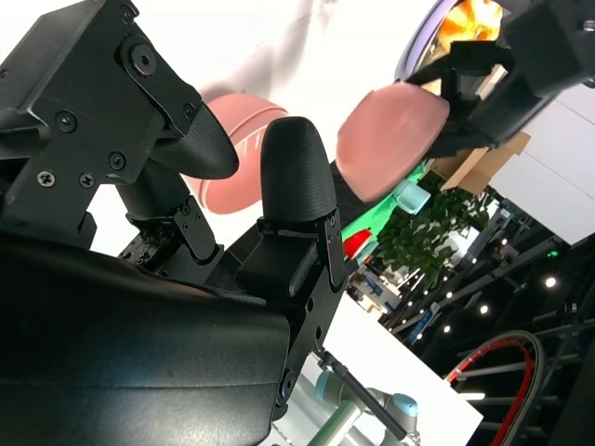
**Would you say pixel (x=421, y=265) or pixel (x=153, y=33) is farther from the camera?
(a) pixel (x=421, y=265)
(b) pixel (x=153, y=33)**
(a) pixel (x=421, y=265)

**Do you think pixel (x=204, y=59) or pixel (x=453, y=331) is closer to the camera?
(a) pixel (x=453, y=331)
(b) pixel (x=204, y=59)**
(b) pixel (x=204, y=59)

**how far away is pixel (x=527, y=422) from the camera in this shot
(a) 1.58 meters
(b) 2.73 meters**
(b) 2.73 meters

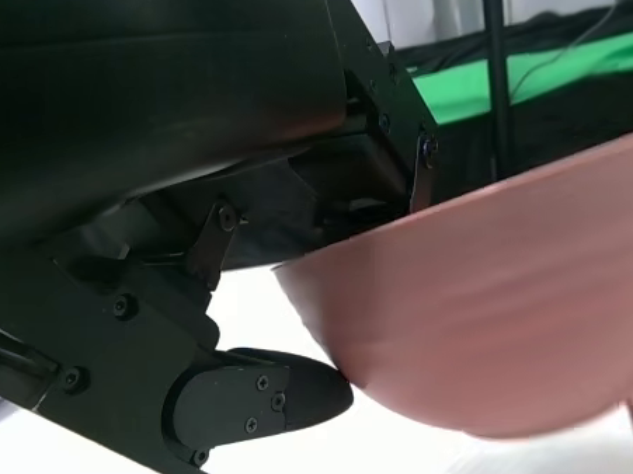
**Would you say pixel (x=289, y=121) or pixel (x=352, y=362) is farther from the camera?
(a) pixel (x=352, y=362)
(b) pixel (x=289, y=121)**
(a) pixel (x=352, y=362)

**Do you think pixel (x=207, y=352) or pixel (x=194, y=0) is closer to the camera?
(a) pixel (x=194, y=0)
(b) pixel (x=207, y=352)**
(a) pixel (x=194, y=0)

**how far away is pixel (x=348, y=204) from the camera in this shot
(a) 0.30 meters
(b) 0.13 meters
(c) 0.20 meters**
(b) 0.13 meters

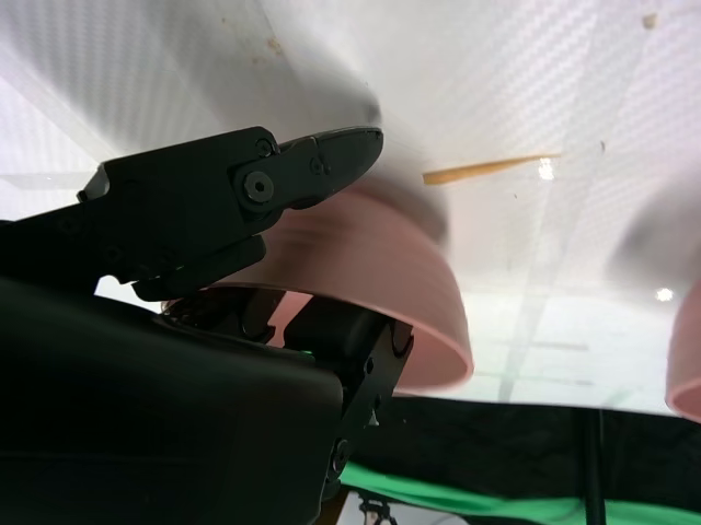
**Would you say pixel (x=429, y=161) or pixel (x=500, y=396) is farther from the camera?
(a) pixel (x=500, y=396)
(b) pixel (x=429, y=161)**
(a) pixel (x=500, y=396)

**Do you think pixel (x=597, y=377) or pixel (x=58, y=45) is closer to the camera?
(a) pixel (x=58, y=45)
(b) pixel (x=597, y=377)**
(a) pixel (x=58, y=45)

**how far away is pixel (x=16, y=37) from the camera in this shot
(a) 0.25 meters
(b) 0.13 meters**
(b) 0.13 meters

